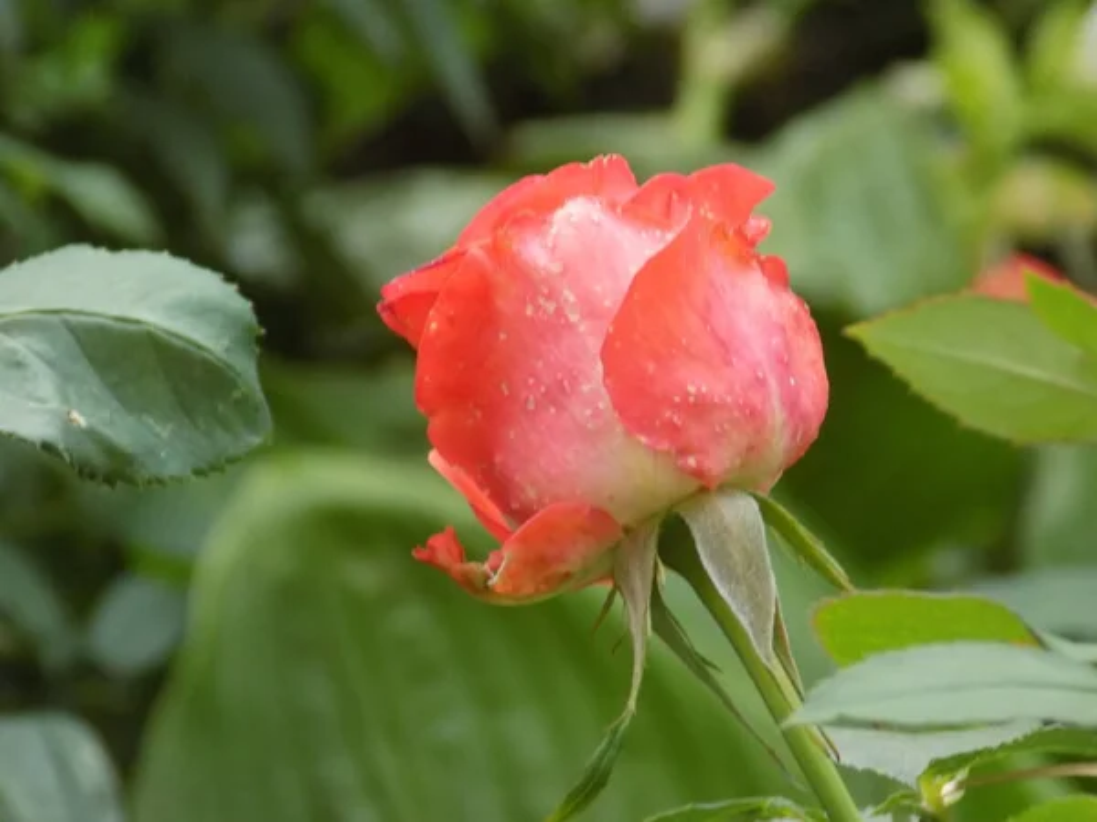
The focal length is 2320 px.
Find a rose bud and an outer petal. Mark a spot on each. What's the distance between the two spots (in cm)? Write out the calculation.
Rose bud: at (606, 364), depth ~ 25.4 cm
Outer petal: at (542, 366), depth ~ 25.8 cm
Gap across the image ~ 0.7 cm
Depth gap = 25.8 - 25.4 = 0.4 cm
Distance = sqrt(gap across the image**2 + depth gap**2) = sqrt(0.7**2 + 0.4**2) = 0.8 cm
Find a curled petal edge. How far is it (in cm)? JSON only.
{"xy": [532, 556], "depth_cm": 25.5}
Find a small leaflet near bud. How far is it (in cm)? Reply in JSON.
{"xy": [737, 561], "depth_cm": 25.5}
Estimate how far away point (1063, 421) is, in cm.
31.4
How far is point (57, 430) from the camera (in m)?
0.26
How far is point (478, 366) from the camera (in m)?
0.26
